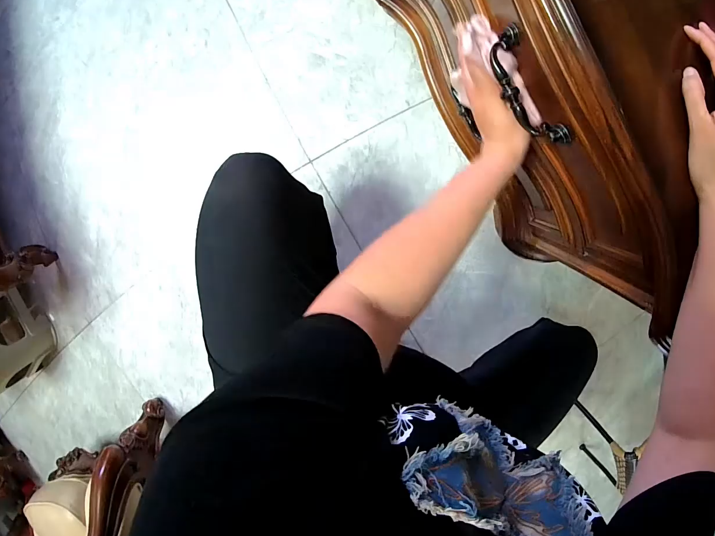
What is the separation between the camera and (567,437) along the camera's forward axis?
939mm

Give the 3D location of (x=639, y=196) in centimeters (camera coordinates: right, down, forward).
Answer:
(23.0, -5.7, 22.3)

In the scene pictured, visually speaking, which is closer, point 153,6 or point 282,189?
point 282,189

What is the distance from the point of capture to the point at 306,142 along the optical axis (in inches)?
27.06

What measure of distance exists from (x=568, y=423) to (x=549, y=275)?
55.5cm

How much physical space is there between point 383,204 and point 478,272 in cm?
25.7

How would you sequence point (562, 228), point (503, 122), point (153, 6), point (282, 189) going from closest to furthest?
point (503, 122) → point (282, 189) → point (562, 228) → point (153, 6)

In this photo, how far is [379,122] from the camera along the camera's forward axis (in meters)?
0.674

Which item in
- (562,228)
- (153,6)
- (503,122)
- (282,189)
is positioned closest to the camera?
(503,122)

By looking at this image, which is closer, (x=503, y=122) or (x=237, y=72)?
(x=503, y=122)

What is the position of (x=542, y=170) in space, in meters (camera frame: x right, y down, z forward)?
(0.247, -0.132, 0.425)

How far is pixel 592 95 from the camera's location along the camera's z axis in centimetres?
19.7

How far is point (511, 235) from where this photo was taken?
646 millimetres

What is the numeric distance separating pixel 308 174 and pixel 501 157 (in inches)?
17.71

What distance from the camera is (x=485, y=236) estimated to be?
733 mm

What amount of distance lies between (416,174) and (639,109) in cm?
53.0

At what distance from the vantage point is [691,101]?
6.50 inches

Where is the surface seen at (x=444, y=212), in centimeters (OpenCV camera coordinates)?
(8.7, -5.6, 35.2)

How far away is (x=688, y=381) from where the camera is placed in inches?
8.05

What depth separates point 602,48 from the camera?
6.89 inches

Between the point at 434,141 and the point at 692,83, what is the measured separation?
54.5cm

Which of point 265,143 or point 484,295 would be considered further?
point 484,295

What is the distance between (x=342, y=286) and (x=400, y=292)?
5.5 centimetres
